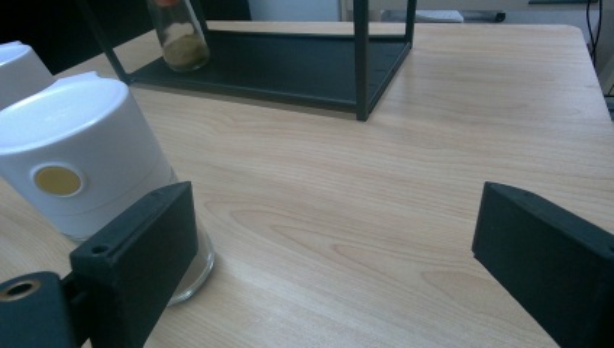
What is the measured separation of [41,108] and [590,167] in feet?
1.161

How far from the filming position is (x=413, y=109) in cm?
34.1

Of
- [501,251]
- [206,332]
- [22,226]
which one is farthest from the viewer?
[22,226]

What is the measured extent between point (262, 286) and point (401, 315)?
3.48 inches

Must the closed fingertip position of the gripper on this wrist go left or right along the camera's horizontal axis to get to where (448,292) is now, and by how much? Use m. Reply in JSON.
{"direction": "right", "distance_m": 0.076}

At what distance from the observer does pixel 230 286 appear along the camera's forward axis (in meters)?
0.212

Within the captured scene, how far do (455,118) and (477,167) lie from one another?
77 mm

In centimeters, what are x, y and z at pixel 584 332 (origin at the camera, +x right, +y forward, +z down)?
(5.6, 6.3, 3.2)

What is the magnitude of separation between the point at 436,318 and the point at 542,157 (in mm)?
176

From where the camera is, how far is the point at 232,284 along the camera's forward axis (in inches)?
8.35

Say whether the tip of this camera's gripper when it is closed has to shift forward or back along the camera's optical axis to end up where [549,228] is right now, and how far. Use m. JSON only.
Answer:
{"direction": "back", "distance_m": 0.044}

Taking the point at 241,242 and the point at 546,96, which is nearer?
the point at 241,242

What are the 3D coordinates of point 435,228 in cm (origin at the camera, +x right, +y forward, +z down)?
(9.1, 22.3, 3.8)

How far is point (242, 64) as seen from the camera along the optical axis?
0.464 meters

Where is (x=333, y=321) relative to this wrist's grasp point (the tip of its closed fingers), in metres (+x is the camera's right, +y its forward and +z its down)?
(0.007, 0.073, 0.080)

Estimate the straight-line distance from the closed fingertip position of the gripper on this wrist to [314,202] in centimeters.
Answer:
14.7

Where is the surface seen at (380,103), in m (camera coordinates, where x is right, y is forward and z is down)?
(0.083, 0.359, -0.080)

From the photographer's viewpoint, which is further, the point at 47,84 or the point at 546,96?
the point at 546,96

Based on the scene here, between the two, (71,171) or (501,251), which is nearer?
(501,251)

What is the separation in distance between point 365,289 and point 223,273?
0.321 ft

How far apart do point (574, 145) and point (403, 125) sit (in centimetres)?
14.3

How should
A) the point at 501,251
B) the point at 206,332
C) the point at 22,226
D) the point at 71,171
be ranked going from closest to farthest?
the point at 501,251 → the point at 71,171 → the point at 206,332 → the point at 22,226

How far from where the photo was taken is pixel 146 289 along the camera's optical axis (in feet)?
0.216

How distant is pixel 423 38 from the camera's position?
47.6 centimetres

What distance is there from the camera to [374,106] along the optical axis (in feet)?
1.159

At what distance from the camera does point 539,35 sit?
0.427 metres

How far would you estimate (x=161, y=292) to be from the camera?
0.072 metres
